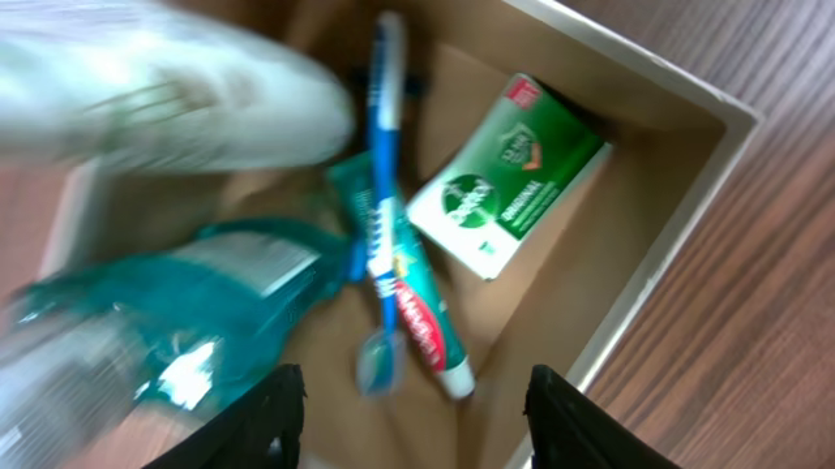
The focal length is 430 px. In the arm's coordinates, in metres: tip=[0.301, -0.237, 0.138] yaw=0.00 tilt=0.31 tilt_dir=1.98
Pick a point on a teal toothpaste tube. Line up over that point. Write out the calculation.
Teal toothpaste tube: pixel (422, 305)
Going straight down, the gripper lands at: (448, 251)
Error right in the picture: about -0.012 m
Error up in the picture: about -0.024 m
Picture right, in the arm's axes = (cos(yaw), sin(yaw)) = (cos(0.00), sin(0.00)) = (1.000, 0.000)
Picture up, in the arm's axes = (-sin(yaw), cos(yaw)) = (0.000, 1.000)
Move = error right * picture right + error up * picture up = -0.012 * (1.000, 0.000) + (-0.024) * (0.000, 1.000) = (-0.012, -0.024) m
Target = tip + move = (0.301, -0.237) + (-0.012, -0.024) = (0.289, -0.261) m
Distance to move = sqrt((-0.012)^2 + (-0.024)^2) = 0.027 m
Already lined up (within 0.02 m)? 0.027 >= 0.02, so no
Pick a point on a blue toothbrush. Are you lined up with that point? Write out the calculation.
Blue toothbrush: pixel (381, 353)
Going straight down, the gripper lands at: (448, 251)
Error right in the picture: about -0.035 m
Error up in the picture: about -0.055 m
Picture right, in the arm's axes = (cos(yaw), sin(yaw)) = (cos(0.00), sin(0.00)) = (1.000, 0.000)
Picture up, in the arm's axes = (-sin(yaw), cos(yaw)) = (0.000, 1.000)
Move = error right * picture right + error up * picture up = -0.035 * (1.000, 0.000) + (-0.055) * (0.000, 1.000) = (-0.035, -0.055) m
Target = tip + move = (0.301, -0.237) + (-0.035, -0.055) = (0.266, -0.292) m
Distance to move = sqrt((-0.035)^2 + (-0.055)^2) = 0.065 m
Lined up (within 0.02 m)? 0.065 >= 0.02, so no
